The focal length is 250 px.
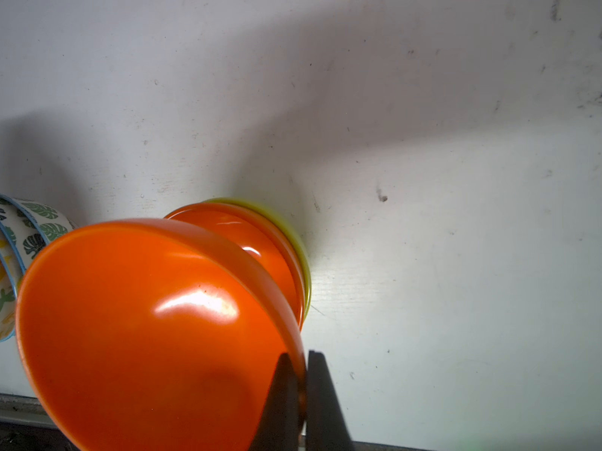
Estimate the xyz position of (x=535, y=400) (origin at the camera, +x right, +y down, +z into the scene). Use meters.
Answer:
(0.193, 0.135, 0.211)

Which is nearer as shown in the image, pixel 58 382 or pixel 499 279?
pixel 58 382

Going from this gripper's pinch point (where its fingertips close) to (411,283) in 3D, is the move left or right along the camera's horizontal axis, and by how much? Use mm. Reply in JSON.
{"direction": "right", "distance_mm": 91}

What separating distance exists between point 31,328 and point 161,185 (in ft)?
0.518

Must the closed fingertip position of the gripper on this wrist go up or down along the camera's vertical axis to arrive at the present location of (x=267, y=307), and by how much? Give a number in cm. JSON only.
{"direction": "up", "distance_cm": 2.6}

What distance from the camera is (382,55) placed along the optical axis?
0.581 ft

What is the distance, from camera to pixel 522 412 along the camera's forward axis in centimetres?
21.6

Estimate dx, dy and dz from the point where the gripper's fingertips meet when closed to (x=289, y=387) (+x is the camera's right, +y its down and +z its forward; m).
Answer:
(-0.003, -0.005, -0.020)

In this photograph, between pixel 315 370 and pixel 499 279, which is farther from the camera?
pixel 499 279

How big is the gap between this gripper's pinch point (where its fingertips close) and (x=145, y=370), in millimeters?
86

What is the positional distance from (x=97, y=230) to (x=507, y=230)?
0.795 feet

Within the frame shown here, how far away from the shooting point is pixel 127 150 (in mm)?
234

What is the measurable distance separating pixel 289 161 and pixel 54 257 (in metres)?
0.153

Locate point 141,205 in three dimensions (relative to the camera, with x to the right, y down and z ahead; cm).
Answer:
(-15.5, -1.8, 24.4)

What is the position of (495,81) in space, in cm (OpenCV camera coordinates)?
(12.9, -8.9, 16.8)

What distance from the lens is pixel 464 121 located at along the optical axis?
0.177 metres

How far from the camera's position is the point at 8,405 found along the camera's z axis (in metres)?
0.361

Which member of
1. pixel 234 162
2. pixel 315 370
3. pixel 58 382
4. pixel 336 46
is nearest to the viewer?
pixel 315 370

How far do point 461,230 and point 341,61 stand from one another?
14.8 cm

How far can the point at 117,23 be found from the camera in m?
0.209

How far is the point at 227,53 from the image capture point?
197mm

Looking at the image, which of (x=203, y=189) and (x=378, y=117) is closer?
(x=378, y=117)

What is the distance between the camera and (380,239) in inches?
8.12

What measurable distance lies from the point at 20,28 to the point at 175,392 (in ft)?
1.080

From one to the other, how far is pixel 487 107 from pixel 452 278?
11.8 cm

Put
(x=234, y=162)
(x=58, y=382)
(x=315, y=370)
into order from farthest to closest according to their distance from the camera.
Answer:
1. (x=234, y=162)
2. (x=58, y=382)
3. (x=315, y=370)

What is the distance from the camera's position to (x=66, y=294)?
4.07 inches
